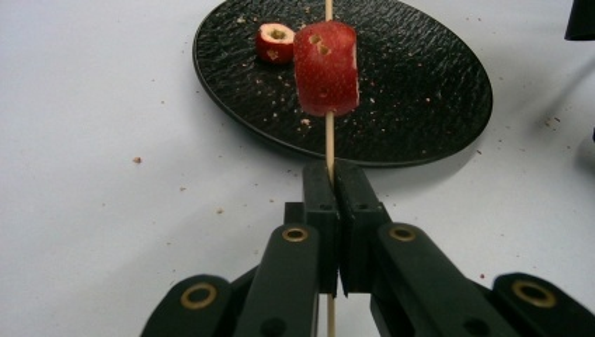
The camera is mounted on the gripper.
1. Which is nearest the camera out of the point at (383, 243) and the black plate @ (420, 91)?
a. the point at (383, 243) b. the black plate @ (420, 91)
a. the point at (383, 243)
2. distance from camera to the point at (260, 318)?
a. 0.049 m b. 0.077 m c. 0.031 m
a. 0.049 m
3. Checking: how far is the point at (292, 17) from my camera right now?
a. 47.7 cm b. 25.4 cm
b. 25.4 cm
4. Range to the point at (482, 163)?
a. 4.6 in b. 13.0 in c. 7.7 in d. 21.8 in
c. 7.7 in
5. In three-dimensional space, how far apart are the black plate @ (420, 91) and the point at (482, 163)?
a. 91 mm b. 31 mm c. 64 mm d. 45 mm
c. 64 mm
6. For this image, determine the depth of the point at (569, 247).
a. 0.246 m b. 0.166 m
b. 0.166 m
